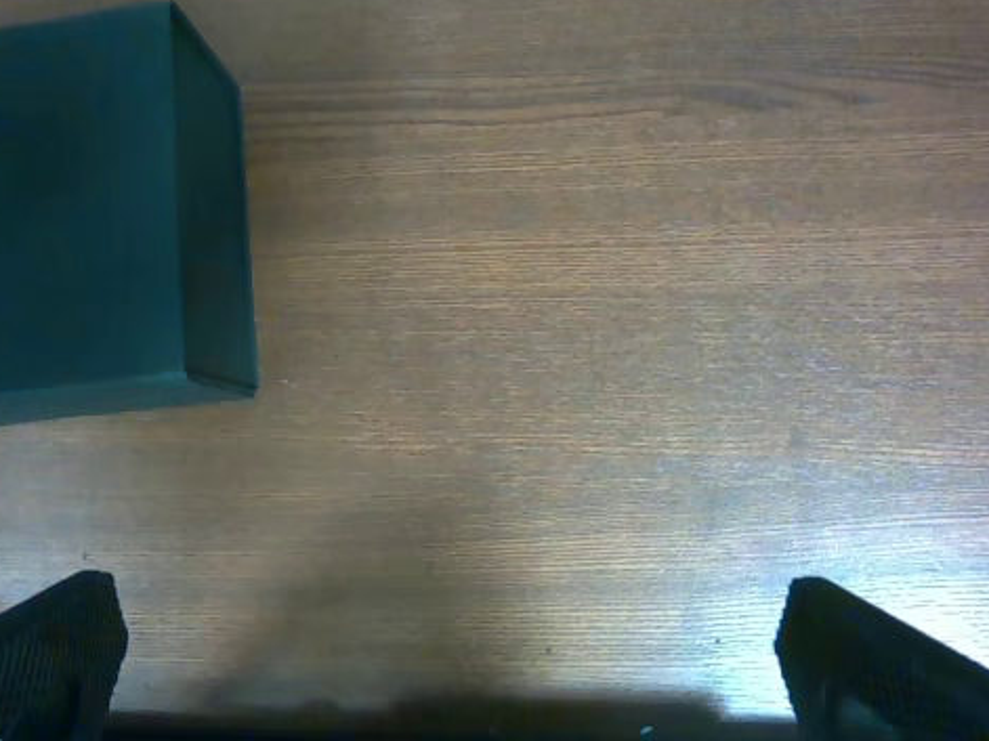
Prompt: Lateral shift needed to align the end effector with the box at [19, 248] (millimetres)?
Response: 199 millimetres to the left

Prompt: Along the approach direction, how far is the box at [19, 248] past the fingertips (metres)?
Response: 0.231 metres

